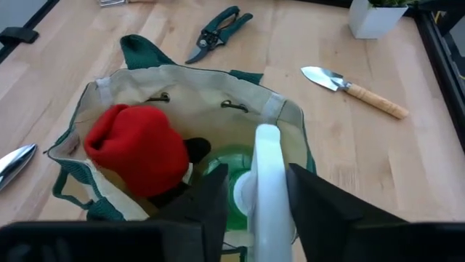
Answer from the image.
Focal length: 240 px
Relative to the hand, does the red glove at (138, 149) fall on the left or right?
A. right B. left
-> B
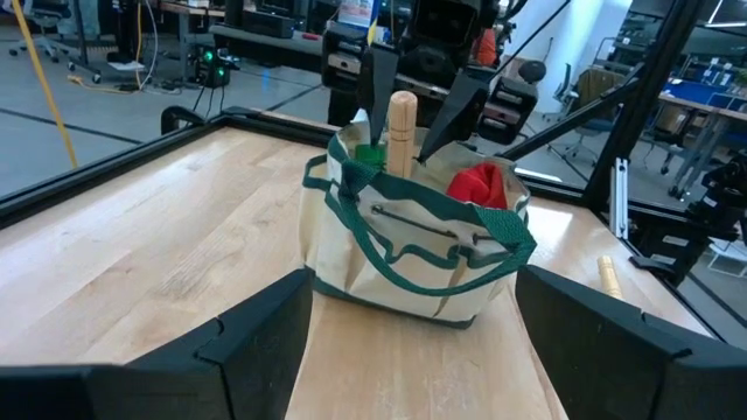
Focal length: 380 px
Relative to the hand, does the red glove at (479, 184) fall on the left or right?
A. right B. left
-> A
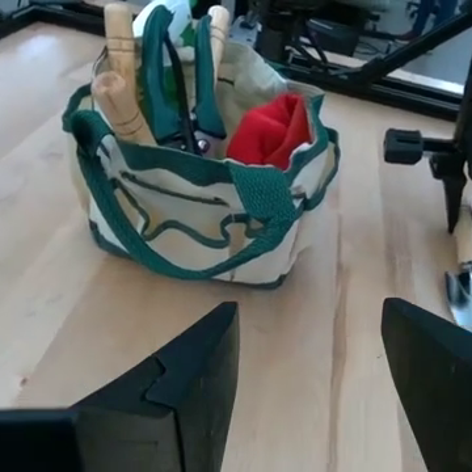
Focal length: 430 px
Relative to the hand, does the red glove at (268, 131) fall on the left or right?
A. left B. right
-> A
